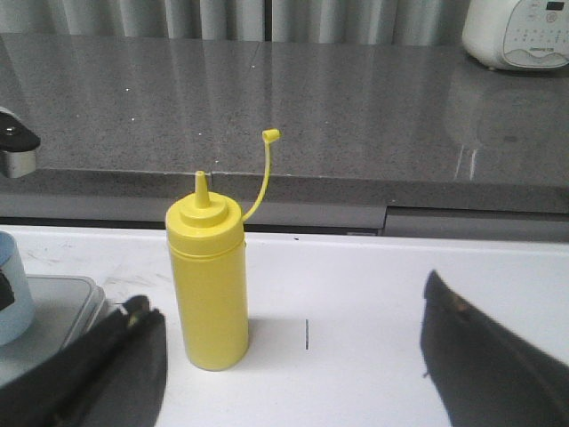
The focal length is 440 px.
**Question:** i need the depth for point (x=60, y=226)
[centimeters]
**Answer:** roughly 60.0 centimeters

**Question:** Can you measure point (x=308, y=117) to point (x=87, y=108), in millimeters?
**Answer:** roughly 347 millimeters

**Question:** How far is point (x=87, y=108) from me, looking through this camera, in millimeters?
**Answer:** roughly 694 millimeters

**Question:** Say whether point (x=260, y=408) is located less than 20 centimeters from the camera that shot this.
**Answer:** nope

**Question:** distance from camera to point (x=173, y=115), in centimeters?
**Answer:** roughly 68.0 centimeters

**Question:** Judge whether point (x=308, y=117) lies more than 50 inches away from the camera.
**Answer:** nope

